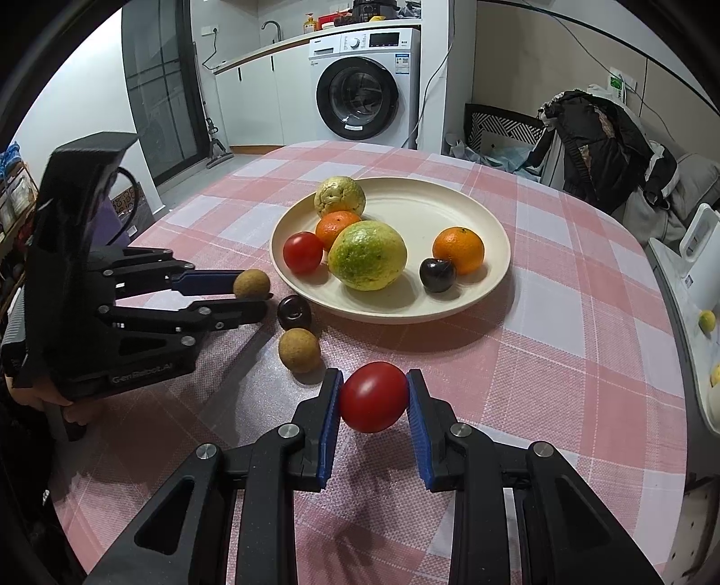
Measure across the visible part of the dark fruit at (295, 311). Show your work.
True size: about 2.1 cm
Endpoints: (277, 313), (311, 311)
Size in pixels = sqrt((311 - 277)^2 + (313 - 311)^2) = 34 px
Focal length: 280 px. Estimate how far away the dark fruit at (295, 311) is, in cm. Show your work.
Depth = focal length * true size / size in pixels = 280 * 2.1 / 34 = 17.3 cm
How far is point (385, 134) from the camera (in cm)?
126.2
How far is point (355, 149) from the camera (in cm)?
41.3
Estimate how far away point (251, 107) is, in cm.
160.4
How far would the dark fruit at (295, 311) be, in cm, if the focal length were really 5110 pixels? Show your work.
Depth = focal length * true size / size in pixels = 5110 * 2.1 / 34 = 315.6 cm
